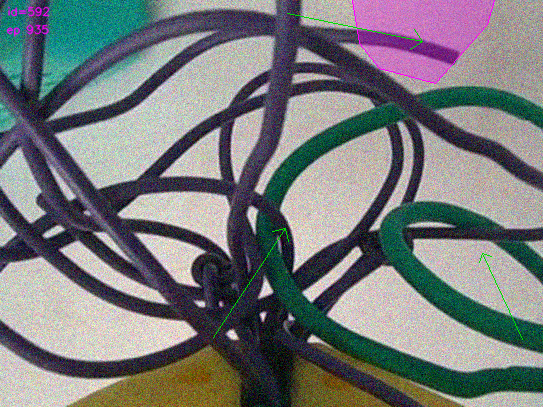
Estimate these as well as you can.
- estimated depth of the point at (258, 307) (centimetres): 9.0
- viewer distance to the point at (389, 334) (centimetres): 21.4
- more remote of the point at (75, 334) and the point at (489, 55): point at (75, 334)
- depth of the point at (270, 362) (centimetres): 8.8
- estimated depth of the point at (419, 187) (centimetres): 20.9
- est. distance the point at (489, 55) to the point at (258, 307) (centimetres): 13.9
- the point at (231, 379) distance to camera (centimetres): 8.3
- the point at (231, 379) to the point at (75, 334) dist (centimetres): 23.2
